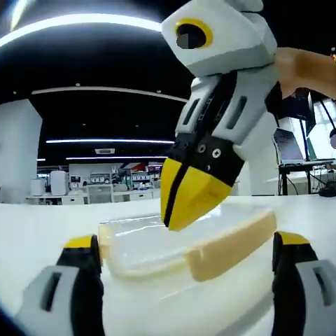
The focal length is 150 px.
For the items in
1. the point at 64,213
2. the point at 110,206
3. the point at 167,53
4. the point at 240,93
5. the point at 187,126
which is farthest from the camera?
the point at 167,53

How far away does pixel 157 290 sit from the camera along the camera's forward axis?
122mm

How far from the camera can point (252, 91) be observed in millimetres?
68

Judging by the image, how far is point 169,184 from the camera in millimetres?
97

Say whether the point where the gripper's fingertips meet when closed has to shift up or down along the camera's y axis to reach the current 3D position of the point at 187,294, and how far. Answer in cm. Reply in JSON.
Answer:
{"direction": "down", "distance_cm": 8.1}

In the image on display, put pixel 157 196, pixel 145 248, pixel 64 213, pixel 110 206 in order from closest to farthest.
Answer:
pixel 145 248 → pixel 64 213 → pixel 110 206 → pixel 157 196

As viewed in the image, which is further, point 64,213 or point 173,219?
point 64,213

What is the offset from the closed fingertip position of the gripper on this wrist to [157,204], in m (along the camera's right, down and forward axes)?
(-0.073, 0.156, 0.708)

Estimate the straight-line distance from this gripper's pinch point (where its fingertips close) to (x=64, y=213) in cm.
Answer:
71.4

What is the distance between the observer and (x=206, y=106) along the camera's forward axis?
98 mm

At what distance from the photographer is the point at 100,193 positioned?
84.24 inches

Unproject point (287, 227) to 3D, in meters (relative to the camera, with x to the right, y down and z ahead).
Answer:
(0.239, 0.124, 0.210)

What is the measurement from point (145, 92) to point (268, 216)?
3.062m

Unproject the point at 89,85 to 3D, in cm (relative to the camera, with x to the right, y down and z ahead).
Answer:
(-154.7, -153.3, 220.2)

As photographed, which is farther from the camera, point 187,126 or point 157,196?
point 157,196

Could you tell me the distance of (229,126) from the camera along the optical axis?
76 mm

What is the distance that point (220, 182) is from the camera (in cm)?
7.6

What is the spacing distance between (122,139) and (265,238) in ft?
16.217

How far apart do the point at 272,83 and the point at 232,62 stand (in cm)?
3.2

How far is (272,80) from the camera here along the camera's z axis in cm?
5.9

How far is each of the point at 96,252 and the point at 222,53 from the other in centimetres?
15.5

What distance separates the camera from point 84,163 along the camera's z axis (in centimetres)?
529.9

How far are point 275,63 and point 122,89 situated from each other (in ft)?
9.855

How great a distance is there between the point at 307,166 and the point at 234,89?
71.1cm

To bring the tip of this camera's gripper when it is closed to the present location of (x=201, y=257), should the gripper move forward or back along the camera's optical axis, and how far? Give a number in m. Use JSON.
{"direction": "back", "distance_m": 0.047}

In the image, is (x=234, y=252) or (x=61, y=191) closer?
(x=234, y=252)

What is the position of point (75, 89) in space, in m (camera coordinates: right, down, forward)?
(-1.765, -1.422, 2.047)
